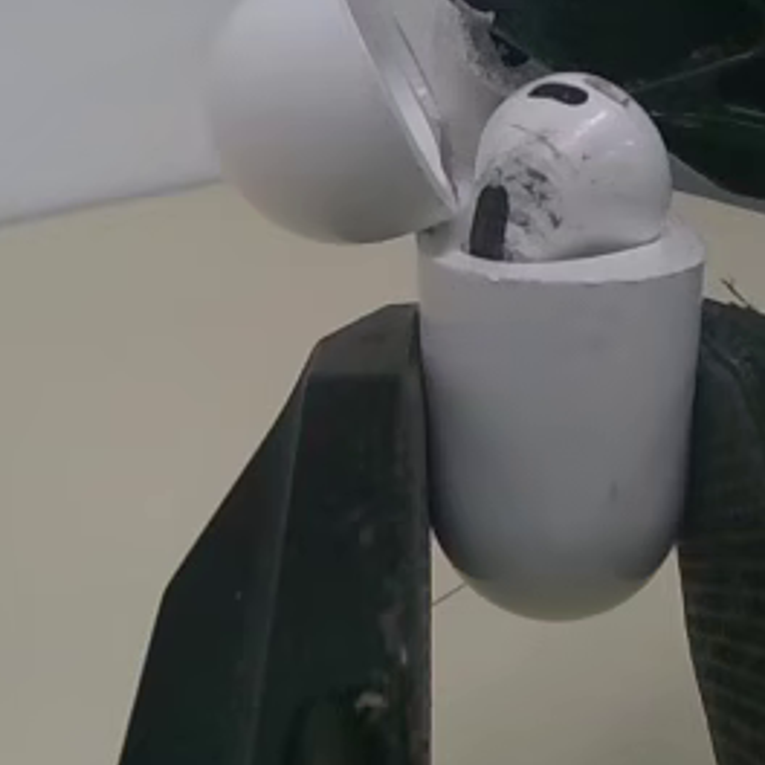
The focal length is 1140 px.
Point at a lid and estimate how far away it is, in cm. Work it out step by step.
Location: (323, 102)
Edge pixels: (214, 151), (419, 69)
Span in pixels = sqrt((419 - 214)^2 + (151 - 69)^2) = 221 px
Real span ≈ 1.6 cm
Distance = focal length * real span / span in pixels = 1140 * 1.6 / 221 = 8.3 cm
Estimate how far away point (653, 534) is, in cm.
8.1
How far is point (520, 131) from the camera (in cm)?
7.8
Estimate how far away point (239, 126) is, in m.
0.078
